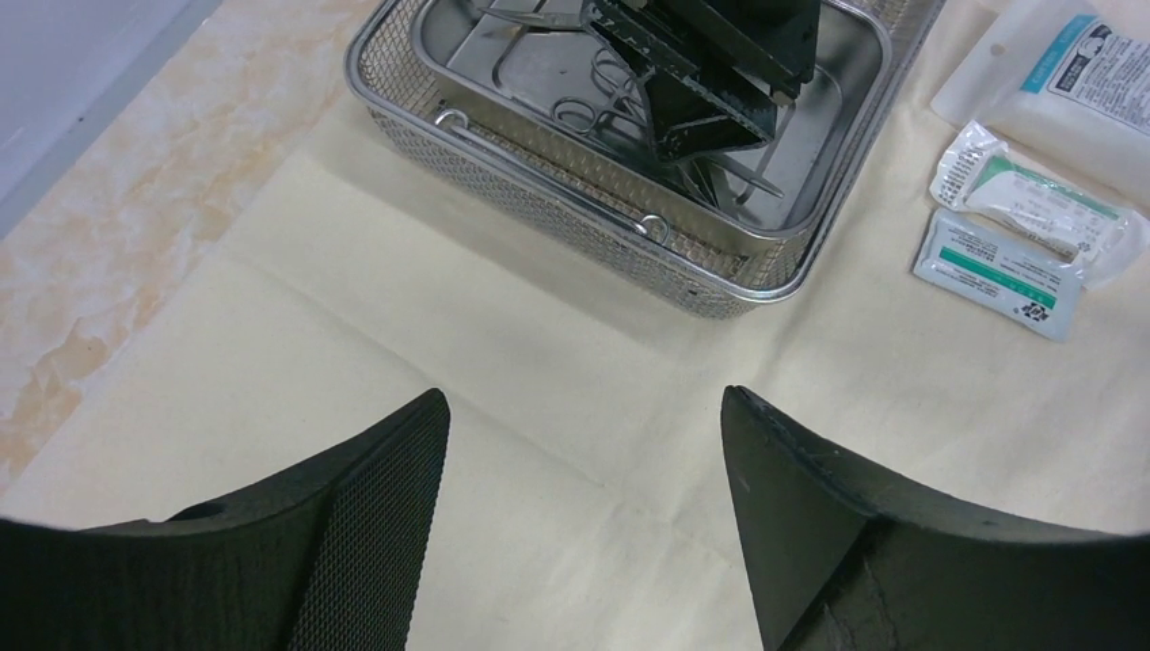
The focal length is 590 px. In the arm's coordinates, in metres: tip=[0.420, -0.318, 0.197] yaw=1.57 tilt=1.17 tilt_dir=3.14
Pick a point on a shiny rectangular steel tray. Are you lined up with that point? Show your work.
Shiny rectangular steel tray: pixel (720, 281)
Where the gripper would land, going straight down: (582, 455)
Offset right in the image ≈ 0.062 m
Offset up in the image ≈ 0.071 m
Image right, in the arm's axes = (cos(yaw), sin(yaw)) = (cos(1.57), sin(1.57)) = (0.001, 1.000)
Image up, in the arm's axes = (-sin(yaw), cos(yaw)) = (-1.000, 0.001)
Move = offset right × image right + offset up × image up = 0.062 × (0.001, 1.000) + 0.071 × (-1.000, 0.001) = (-0.071, 0.062) m
Goal = tip + move = (0.420, -0.318) + (-0.071, 0.062) = (0.349, -0.256) m
Distance to move = √((-0.071)² + 0.062²) = 0.094 m
Lined up (within 0.02 m)? 0.094 ≥ 0.02, so no
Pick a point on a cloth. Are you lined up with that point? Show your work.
Cloth: pixel (373, 292)
Where the gripper would land, going straight down: (582, 455)
Offset right in the image ≈ -0.117 m
Offset up in the image ≈ 0.088 m
Image right, in the arm's axes = (cos(yaw), sin(yaw)) = (cos(1.57), sin(1.57)) = (0.001, 1.000)
Image up, in the arm's axes = (-sin(yaw), cos(yaw)) = (-1.000, 0.001)
Move = offset right × image right + offset up × image up = -0.117 × (0.001, 1.000) + 0.088 × (-1.000, 0.001) = (-0.088, -0.117) m
Goal = tip + move = (0.420, -0.318) + (-0.088, -0.117) = (0.332, -0.435) m
Distance to move = √((-0.088)² + (-0.117)²) = 0.146 m
Lined up (within 0.02 m)? 0.146 ≥ 0.02, so no
